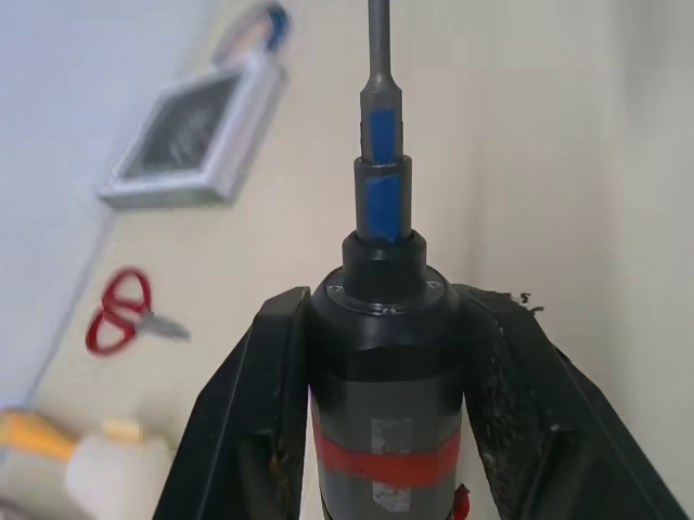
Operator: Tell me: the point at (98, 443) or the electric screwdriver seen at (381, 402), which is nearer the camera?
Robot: electric screwdriver seen at (381, 402)
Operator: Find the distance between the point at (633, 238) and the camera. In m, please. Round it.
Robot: 0.19
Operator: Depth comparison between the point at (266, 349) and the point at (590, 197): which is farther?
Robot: point at (590, 197)
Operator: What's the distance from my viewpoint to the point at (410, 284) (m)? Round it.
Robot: 0.08
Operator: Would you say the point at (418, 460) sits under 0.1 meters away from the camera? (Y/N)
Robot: Y
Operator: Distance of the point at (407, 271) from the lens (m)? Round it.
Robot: 0.08
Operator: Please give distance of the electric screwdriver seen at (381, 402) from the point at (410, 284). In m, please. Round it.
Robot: 0.02
